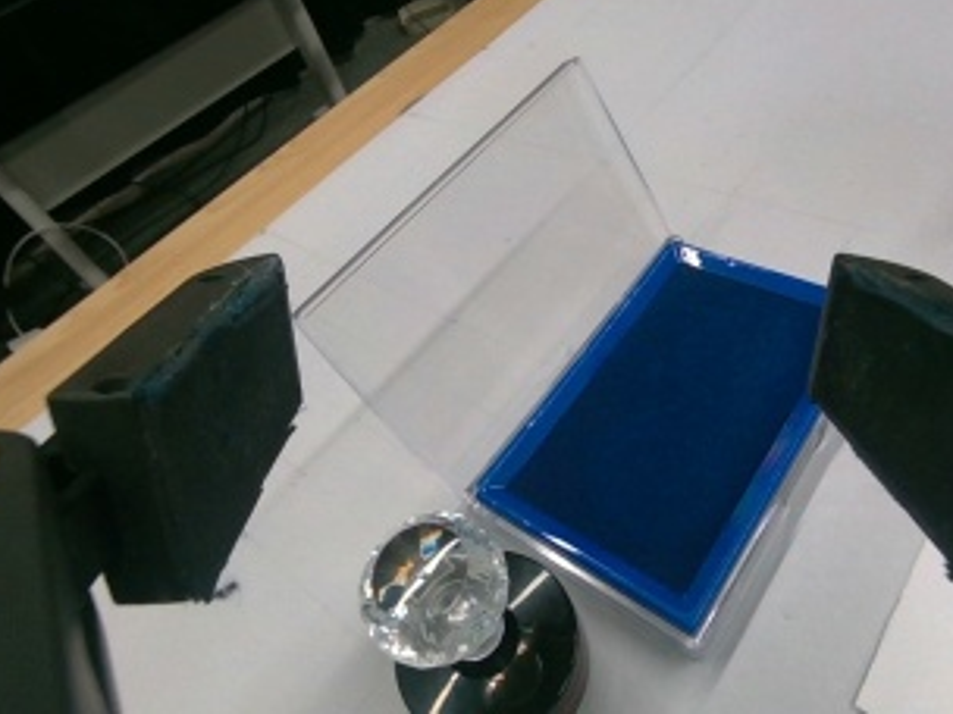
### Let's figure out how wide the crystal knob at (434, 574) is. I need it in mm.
About 33 mm.

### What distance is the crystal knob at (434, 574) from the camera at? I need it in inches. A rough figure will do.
It's roughly 6 in from the lens.

